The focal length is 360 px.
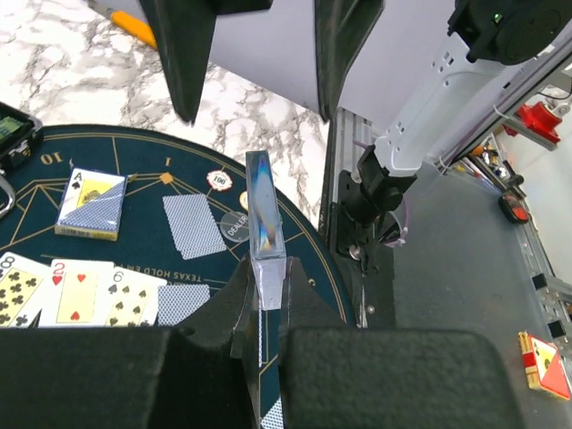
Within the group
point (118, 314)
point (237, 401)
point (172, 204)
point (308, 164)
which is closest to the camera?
point (237, 401)

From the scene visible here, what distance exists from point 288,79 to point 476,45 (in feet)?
1.590

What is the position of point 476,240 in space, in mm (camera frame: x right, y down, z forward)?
(415, 57, 768)

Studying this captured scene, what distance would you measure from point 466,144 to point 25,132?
2.770 feet

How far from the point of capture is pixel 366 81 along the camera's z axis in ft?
2.549

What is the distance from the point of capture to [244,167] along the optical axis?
60.0cm

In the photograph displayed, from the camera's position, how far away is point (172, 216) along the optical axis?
0.491m

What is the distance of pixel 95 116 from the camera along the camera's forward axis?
541mm

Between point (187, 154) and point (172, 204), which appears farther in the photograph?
point (187, 154)

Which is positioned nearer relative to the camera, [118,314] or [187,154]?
[118,314]

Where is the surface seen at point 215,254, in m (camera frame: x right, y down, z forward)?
(-0.096, 0.055, 0.486)

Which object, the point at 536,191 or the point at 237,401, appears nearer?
the point at 237,401

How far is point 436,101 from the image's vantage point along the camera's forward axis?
42.5 cm

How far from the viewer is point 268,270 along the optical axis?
0.114 metres

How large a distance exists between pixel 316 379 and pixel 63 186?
1.675 feet

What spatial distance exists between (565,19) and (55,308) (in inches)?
22.80

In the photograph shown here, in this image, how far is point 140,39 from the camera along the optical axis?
0.684 m

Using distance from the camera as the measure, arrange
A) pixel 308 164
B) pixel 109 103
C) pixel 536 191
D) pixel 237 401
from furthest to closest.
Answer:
pixel 536 191 > pixel 308 164 > pixel 109 103 > pixel 237 401

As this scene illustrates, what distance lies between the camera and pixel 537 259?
81.2 centimetres

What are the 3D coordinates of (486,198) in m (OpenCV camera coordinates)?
(0.511, -0.040, 0.895)

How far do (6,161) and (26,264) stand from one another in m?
0.126

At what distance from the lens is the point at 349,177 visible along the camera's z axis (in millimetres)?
701

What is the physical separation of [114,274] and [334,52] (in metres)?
0.369
